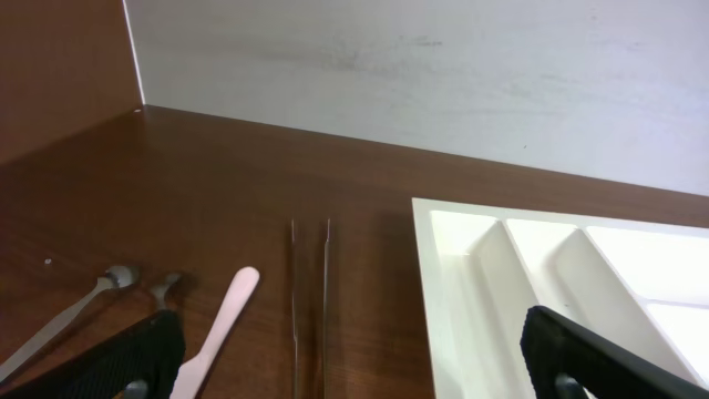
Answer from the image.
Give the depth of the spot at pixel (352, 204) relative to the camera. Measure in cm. 46.0 centimetres
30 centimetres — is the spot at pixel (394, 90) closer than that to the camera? no
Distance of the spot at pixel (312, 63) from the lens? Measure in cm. 57.7 centimetres
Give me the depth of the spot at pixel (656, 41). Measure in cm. 47.1 centimetres
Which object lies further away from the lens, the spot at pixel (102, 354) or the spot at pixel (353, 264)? the spot at pixel (353, 264)
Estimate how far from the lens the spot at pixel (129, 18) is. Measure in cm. 60.1 centimetres
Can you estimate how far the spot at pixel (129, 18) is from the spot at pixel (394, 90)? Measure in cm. 46.5 centimetres
